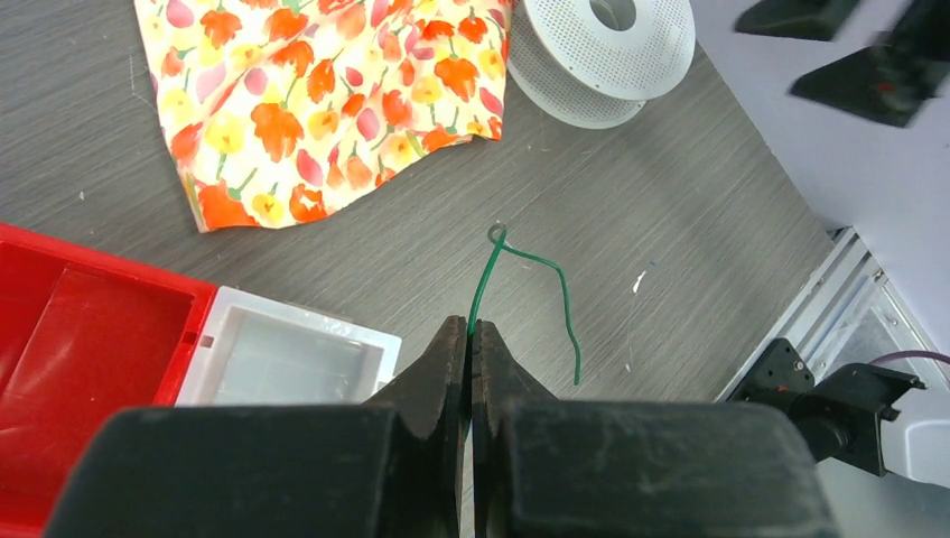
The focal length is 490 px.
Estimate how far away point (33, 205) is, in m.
0.339
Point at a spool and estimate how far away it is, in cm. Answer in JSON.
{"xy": [602, 50], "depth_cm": 45.4}
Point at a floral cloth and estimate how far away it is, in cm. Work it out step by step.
Location: (315, 90)
Edges: (159, 115), (501, 115)
Span in the image = 501 - 159 = 342 px
True span ≈ 27.8 cm
Depth = focal length · true span / span in the image = 490 · 27.8 / 342 = 39.8 cm
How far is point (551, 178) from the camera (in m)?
0.490
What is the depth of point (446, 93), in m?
0.434
